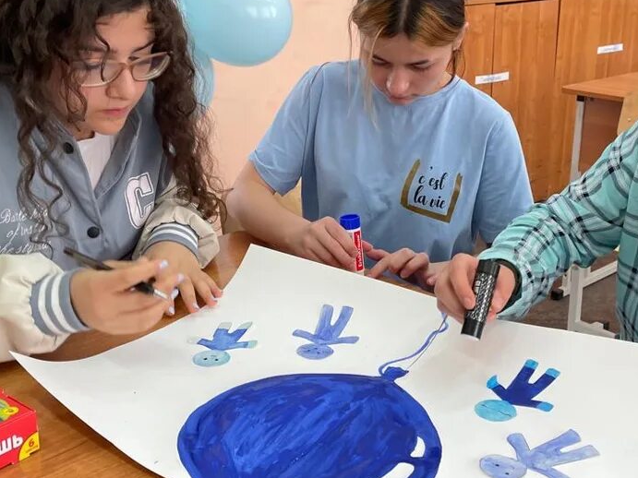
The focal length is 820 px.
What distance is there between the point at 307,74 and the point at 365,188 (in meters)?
0.25

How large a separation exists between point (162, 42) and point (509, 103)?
261cm

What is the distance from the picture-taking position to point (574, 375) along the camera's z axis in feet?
2.66

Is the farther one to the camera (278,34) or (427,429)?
(278,34)

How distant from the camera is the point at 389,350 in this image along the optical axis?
2.93 ft

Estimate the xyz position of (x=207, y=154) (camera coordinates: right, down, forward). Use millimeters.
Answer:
(-173, -132, 1293)

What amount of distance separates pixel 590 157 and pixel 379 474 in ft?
7.82

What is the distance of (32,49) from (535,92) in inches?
114

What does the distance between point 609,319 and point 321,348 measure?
215cm

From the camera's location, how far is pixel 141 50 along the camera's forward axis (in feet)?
3.34

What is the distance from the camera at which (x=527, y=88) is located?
350 centimetres

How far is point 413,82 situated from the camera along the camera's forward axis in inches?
53.3

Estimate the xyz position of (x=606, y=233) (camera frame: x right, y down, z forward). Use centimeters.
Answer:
(39, -1, 109)

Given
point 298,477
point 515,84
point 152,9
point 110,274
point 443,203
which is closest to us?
point 298,477

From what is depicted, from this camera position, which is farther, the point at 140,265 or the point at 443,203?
the point at 443,203

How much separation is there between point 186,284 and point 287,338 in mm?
157

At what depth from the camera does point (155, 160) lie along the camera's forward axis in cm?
121

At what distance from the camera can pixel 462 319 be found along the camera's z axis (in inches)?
36.0

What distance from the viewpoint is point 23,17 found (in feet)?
3.19

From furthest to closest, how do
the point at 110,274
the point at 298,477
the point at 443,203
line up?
the point at 443,203, the point at 110,274, the point at 298,477

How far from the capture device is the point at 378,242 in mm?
1452

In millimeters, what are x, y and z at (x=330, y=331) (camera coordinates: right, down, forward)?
(13, 107, 941)

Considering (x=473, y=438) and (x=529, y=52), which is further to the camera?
(x=529, y=52)
